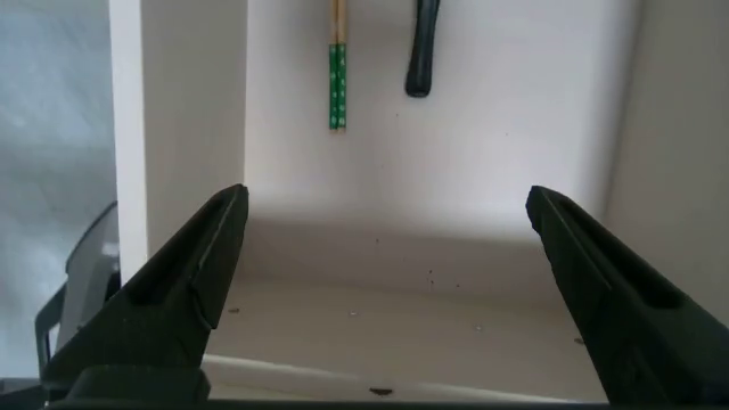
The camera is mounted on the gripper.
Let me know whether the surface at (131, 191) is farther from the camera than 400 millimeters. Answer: Nope
